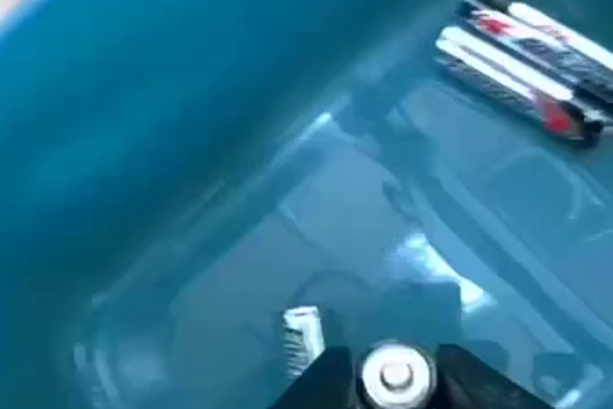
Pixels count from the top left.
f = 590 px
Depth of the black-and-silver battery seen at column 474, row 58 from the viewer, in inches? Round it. 6 in
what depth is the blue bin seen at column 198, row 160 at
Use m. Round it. 0.16 m
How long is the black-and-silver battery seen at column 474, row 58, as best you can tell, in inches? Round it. 2 in
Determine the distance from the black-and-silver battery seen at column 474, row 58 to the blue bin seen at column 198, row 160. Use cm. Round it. 8 cm
